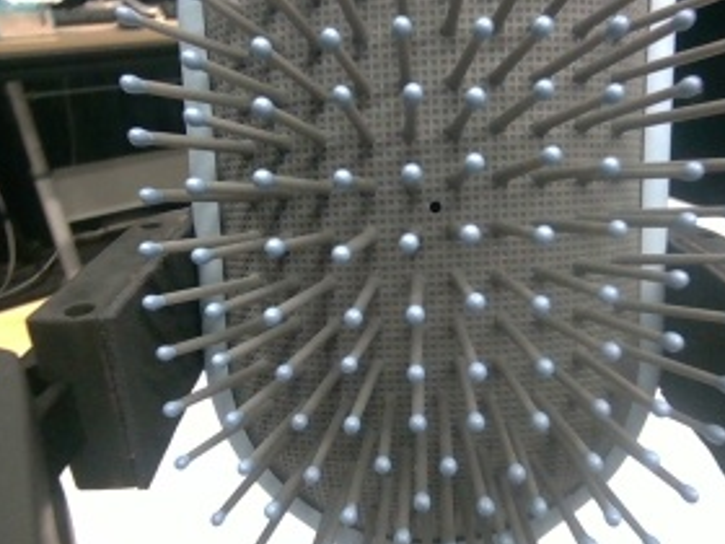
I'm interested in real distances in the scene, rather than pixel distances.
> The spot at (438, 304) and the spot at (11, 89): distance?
about 157.1 centimeters
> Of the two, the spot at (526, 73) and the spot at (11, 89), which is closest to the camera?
the spot at (526, 73)
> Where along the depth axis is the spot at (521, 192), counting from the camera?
about 9.3 centimeters
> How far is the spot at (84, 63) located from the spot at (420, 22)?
about 103.6 centimeters
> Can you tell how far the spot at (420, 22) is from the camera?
about 9.2 centimeters
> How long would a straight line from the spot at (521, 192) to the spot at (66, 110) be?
about 175.6 centimeters
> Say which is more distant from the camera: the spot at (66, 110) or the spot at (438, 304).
the spot at (66, 110)
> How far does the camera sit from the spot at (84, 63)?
about 96.3 centimeters
